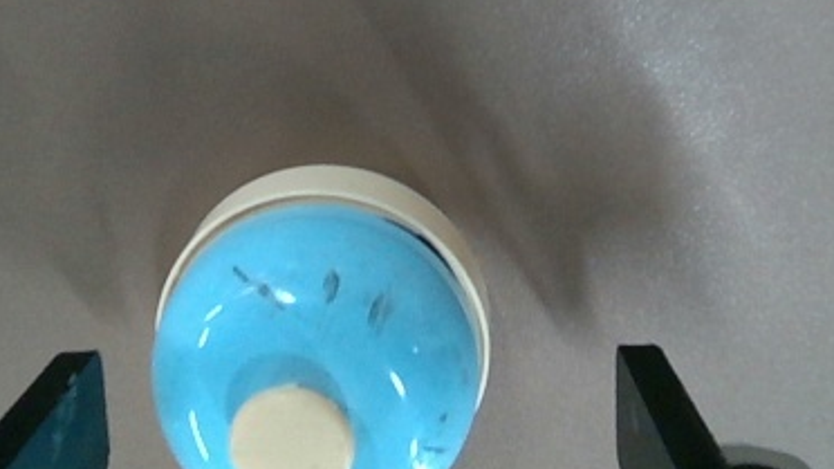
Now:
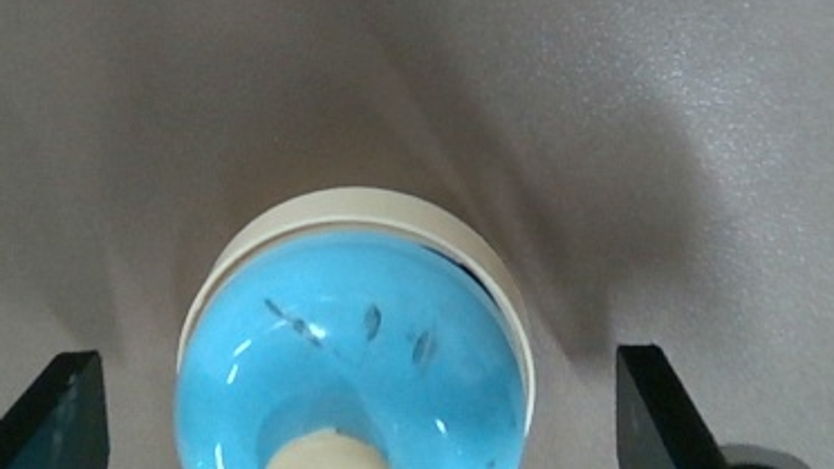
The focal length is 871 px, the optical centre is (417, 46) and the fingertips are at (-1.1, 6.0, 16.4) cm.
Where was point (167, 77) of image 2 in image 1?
[154, 58]
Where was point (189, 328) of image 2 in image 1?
[167, 292]
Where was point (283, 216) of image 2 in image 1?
[257, 190]
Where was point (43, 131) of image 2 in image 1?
[41, 106]
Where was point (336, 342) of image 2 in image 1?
[297, 305]
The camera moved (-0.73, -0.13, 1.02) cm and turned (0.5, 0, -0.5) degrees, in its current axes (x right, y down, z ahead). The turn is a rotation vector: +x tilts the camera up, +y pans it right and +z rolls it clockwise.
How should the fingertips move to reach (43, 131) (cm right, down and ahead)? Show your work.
In image 1: (41, 106)
Lens distortion: small, but there's too little parallax to triangulate reliably
Depth by eye ≈ 15.6 cm
Right of the camera = (x - centre x) × depth / focal length = (43 - 417) × 15.6 / 871 = -6.7 cm
Down from the camera = (y - centre y) × depth / focal length = (131 - 46) × 15.6 / 871 = 1.5 cm
From the fingertips = (right, down, depth) - fingertips = (-6.7, 1.5, 15.6) - (-1.1, 6.0, 16.4) = (-5.6, -4.5, -0.8) cm
Between the fingers? no
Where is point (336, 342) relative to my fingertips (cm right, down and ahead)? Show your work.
In image 1: (297, 305)
Lens distortion: small
Without the rotation = (297, 305) rotated by (-0.5, 0, 0.5) degrees = (294, 312)
Shift in x = 294 - 336 = -42 px
Pixels from centre = 294 - 417 = -123 px
Depth = (focal length × move right - pixels from centre × move ahead) / shift = (871 × (-0.73) - (-123) × 1.02) / (-42) = (-635.83 - (-125.46)) / (-42) = -510.37 / (-42) = 12.2 cm
Right of the camera = (x - centre x) × depth / focal length = (336 - 417) × 12.2 / 871 = -1.1 cm
Down from the camera = (y - centre y) × depth / focal length = (342 - 46) × 12.2 / 871 = 4.1 cm
From the fingertips = (right, down, depth) - fingertips = (-1.1, 4.1, 12.2) - (-1.1, 6.0, 16.4) = (0.0, -1.9, -4.2) cm
Between the fingers? no
